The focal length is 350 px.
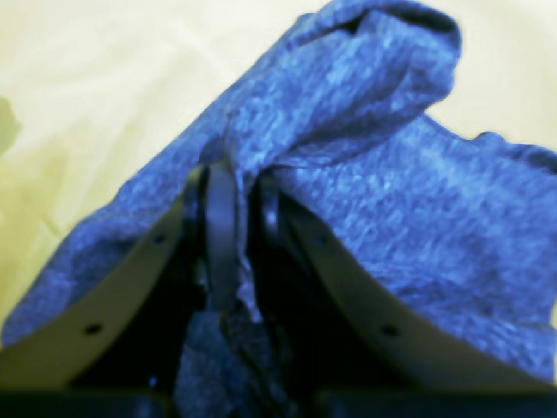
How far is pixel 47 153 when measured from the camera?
0.142m

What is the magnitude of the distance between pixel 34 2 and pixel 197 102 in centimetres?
7.9

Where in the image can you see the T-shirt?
[392, 206]

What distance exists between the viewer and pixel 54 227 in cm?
14.3

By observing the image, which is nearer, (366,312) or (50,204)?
(366,312)

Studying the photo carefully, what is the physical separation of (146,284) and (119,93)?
4.39 inches

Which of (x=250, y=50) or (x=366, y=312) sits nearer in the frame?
(x=366, y=312)

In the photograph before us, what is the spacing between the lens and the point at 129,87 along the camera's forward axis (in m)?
0.148

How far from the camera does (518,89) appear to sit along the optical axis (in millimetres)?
182

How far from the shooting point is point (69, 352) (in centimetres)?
5.1

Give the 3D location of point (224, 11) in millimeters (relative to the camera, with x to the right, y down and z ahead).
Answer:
(-25, -91, 156)

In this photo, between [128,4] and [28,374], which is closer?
[28,374]

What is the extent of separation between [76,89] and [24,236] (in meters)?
0.067

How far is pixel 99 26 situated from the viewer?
14.5cm

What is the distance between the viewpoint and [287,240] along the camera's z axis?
91 millimetres

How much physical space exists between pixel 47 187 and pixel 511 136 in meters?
0.223

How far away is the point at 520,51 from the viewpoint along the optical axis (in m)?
0.181

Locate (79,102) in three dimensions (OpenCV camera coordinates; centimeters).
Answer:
(-8.6, -4.6, 14.4)
